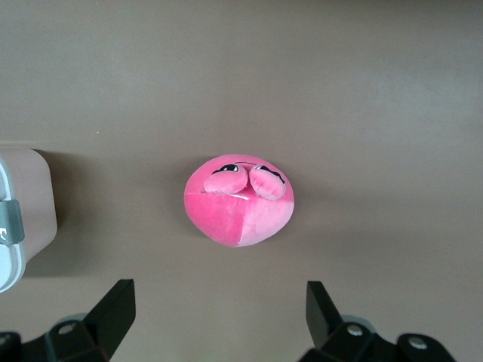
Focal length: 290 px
lateral and vertical gripper move to the toy @ (238, 197) = Right by 0.7 centimetres, up by 0.6 centimetres.
lateral correction for the lid @ (12, 256) = Left by 33.1 centimetres.
the lid @ (12, 256) camera distance = 43.1 centimetres.
the toy @ (238, 197) along-axis distance ahead of gripper = 26.4 centimetres.
